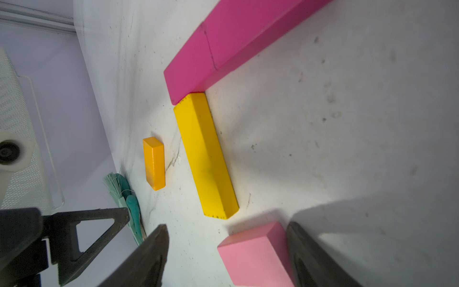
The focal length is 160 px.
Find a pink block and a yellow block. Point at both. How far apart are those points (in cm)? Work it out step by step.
Pink block: pixel (254, 252), depth ≈ 10.3 cm
Yellow block: pixel (212, 181), depth ≈ 12.2 cm
Gap in the image plane ≈ 4.7 cm
Depth gap = 12.2 − 10.3 = 1.9 cm
Total distance = √(gap in the image plane² + depth gap²) = √(4.7² + 1.9²) = 5.1 cm
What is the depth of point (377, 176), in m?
0.066
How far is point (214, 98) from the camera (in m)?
0.123
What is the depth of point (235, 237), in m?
0.124
